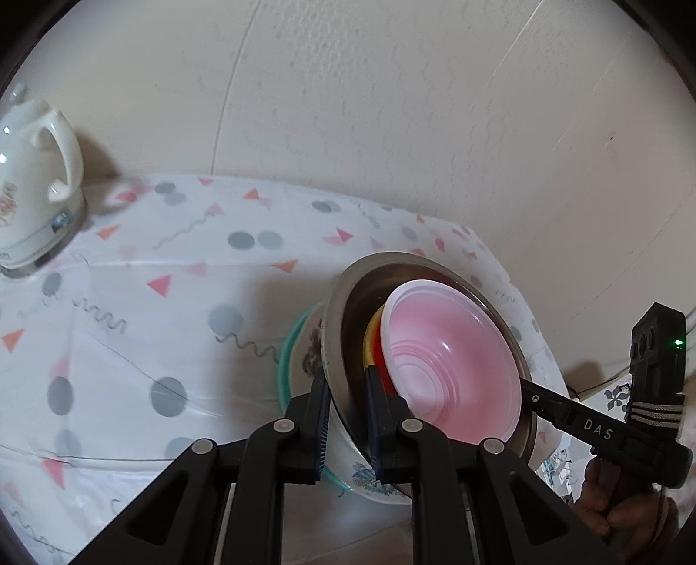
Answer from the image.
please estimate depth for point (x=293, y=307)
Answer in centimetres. Approximately 25.3 centimetres.
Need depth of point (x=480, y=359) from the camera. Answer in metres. Approximately 0.180 metres.
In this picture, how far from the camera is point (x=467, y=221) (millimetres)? Approximately 653 millimetres.
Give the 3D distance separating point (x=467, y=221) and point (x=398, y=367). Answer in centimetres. Approximately 62.2 centimetres.
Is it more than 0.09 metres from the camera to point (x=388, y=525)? Yes.
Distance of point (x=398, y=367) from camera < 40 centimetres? Yes.
